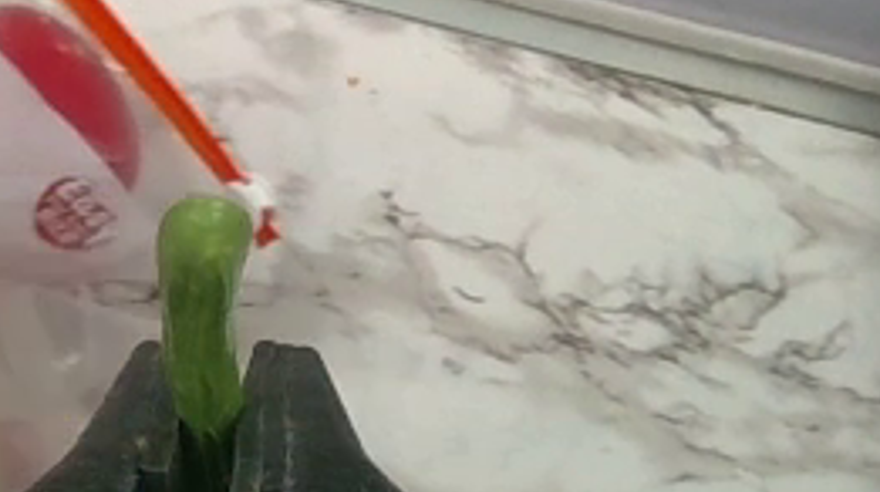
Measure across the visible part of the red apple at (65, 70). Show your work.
True span ≈ 5.5 cm
Endpoints: (7, 8), (141, 151)
Span in the image = √((141 - 7)² + (151 - 8)²) = 196 px
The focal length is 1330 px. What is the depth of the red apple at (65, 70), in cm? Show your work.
Depth = focal length · true span / span in the image = 1330 · 5.5 / 196 = 37.3 cm
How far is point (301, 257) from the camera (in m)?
0.480
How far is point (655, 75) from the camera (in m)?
0.522
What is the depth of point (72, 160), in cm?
36.7
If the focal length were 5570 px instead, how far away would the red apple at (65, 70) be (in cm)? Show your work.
Depth = focal length · true span / span in the image = 5570 · 5.5 / 196 = 156.3 cm
